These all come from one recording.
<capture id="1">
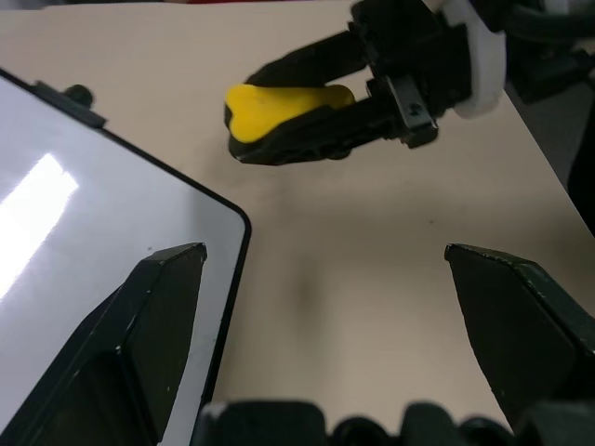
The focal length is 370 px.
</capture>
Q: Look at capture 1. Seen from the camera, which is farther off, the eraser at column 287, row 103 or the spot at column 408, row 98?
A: the eraser at column 287, row 103
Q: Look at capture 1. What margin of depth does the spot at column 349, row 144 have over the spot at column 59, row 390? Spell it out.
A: one hundred twenty-one millimetres
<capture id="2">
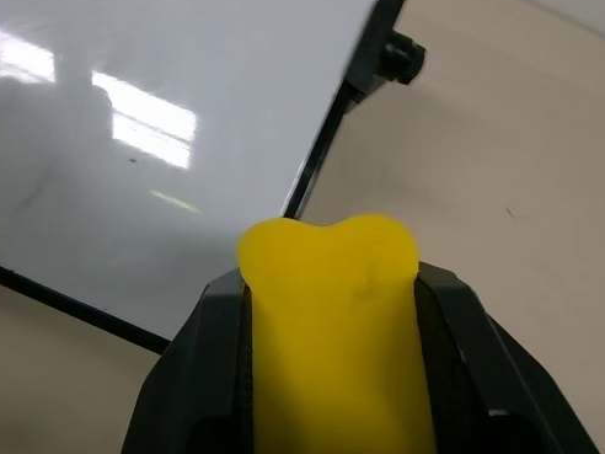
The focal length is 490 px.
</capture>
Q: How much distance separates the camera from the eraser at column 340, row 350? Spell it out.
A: eighty-one millimetres
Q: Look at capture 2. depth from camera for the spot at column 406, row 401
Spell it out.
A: seventy-seven millimetres
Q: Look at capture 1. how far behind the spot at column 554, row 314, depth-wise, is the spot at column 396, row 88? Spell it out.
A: ninety-nine millimetres
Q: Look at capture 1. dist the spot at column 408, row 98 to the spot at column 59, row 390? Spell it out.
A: one hundred fifty-eight millimetres
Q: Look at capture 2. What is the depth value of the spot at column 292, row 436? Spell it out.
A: seventy-four millimetres
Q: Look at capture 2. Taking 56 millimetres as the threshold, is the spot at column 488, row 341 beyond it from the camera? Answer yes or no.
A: yes
